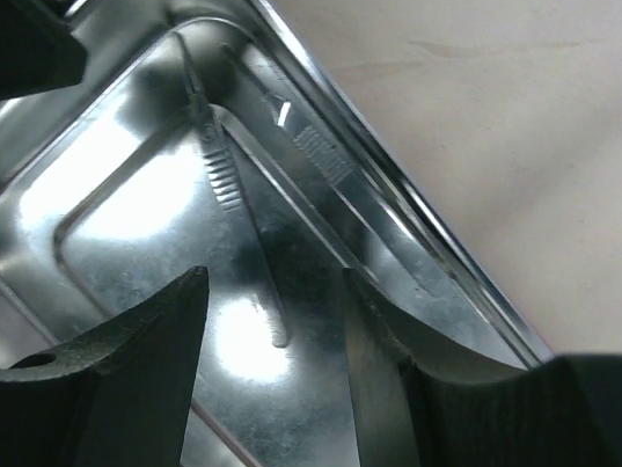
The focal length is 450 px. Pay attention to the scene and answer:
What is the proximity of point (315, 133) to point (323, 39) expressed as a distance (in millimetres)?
33

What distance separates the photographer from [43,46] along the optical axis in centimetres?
10.9

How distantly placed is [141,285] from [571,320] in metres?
0.170

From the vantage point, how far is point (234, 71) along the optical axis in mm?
161

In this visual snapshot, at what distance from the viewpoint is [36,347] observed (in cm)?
17.8

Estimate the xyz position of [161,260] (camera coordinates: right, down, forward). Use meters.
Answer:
(-0.059, 0.011, 0.177)

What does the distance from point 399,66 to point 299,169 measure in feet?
0.168

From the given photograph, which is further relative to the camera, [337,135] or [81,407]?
[337,135]

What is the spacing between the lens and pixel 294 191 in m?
0.171

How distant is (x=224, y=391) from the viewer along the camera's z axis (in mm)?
188

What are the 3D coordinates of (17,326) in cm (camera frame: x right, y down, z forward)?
(-11.9, 3.8, 17.7)

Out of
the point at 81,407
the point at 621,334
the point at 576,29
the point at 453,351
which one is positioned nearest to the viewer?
the point at 81,407

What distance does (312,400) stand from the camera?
0.620ft

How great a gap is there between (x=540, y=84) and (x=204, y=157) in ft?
0.407

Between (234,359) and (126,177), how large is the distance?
0.278 feet

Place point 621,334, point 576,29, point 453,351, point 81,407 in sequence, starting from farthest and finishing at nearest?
point 621,334 > point 576,29 > point 453,351 > point 81,407

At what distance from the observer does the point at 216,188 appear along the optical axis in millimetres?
170

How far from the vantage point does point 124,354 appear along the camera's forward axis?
7.8cm

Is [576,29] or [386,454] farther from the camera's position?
[576,29]

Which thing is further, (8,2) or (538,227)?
(538,227)

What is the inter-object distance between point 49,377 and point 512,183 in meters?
0.159

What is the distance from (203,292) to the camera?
14.4cm

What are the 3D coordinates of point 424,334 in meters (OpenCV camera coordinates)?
(0.023, 0.020, 0.092)
